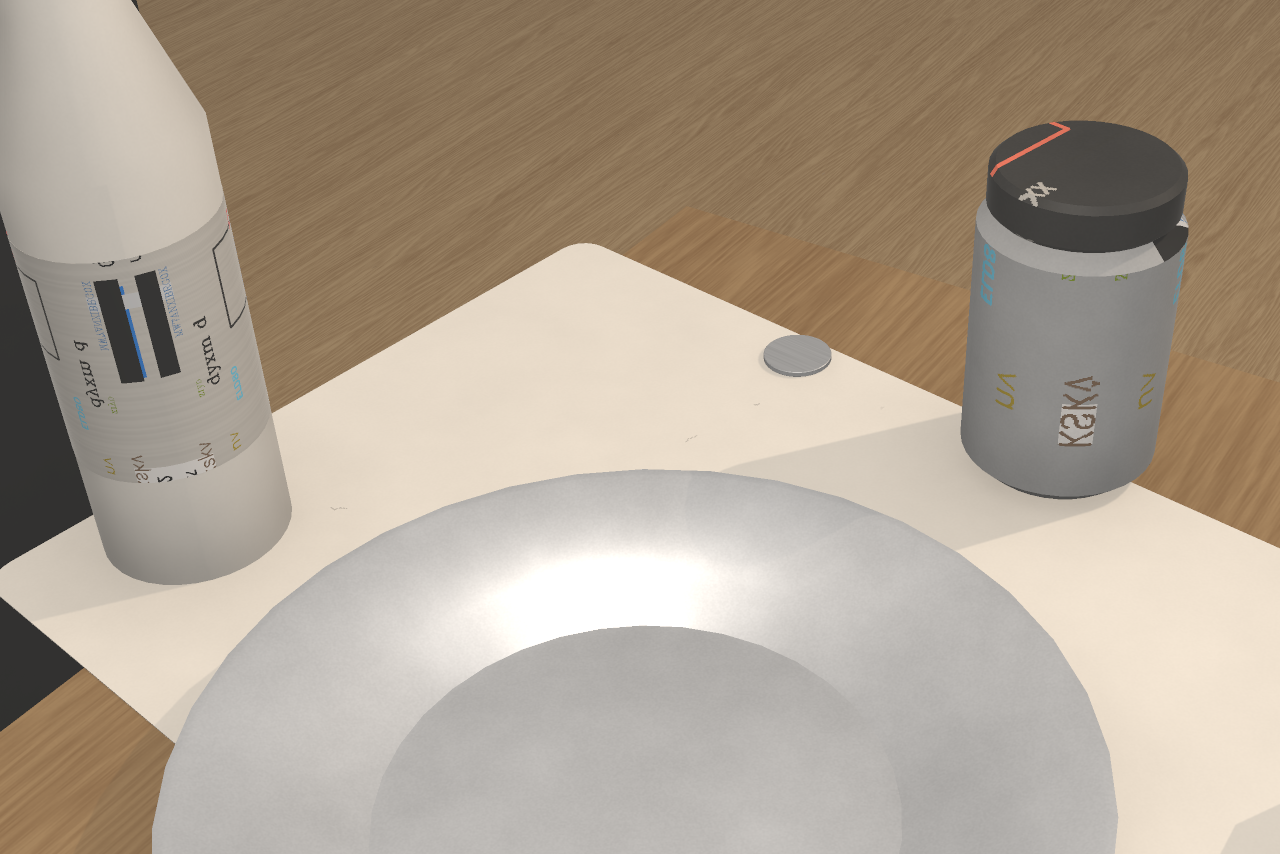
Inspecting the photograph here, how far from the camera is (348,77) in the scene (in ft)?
8.055

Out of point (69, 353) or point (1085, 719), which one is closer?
point (1085, 719)

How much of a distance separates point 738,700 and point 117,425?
0.193m

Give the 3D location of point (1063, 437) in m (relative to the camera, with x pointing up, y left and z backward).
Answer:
(-0.003, -0.128, -0.524)

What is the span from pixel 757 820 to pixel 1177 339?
1496mm

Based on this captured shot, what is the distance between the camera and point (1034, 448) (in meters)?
0.530

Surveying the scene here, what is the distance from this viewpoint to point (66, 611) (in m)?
0.527

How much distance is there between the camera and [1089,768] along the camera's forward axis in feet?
1.406

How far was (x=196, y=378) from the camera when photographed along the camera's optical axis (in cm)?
49.6

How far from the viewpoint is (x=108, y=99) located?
1.473ft

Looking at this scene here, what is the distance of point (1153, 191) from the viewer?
19.16 inches

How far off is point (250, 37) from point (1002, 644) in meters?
2.313

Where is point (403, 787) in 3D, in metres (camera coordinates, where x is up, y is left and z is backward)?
(-0.095, 0.062, -0.458)

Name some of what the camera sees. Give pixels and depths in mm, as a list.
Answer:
- jar [1073,307]: 497 mm

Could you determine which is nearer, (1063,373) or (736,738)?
(736,738)

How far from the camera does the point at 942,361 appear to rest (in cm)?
61.0

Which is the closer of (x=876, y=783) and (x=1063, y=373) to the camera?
(x=876, y=783)

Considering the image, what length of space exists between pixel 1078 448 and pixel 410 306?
149.1 cm
